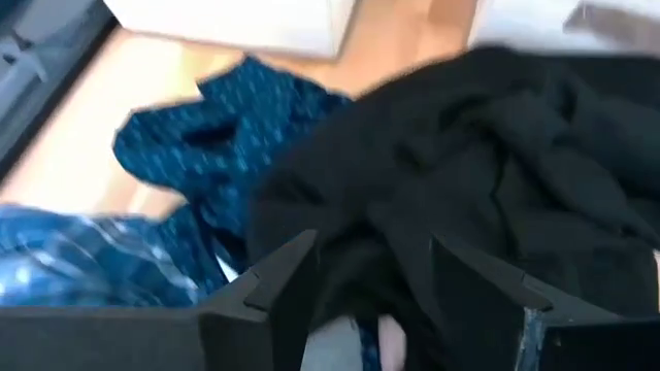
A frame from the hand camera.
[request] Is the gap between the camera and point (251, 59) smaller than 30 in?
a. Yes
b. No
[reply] a. Yes
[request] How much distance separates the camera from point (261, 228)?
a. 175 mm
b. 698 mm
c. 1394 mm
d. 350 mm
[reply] a. 175 mm
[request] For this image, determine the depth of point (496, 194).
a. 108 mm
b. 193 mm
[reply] b. 193 mm
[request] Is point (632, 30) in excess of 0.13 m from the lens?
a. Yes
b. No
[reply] a. Yes
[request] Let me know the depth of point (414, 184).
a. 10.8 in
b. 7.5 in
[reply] b. 7.5 in
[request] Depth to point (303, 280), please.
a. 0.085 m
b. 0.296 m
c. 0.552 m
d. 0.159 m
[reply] a. 0.085 m
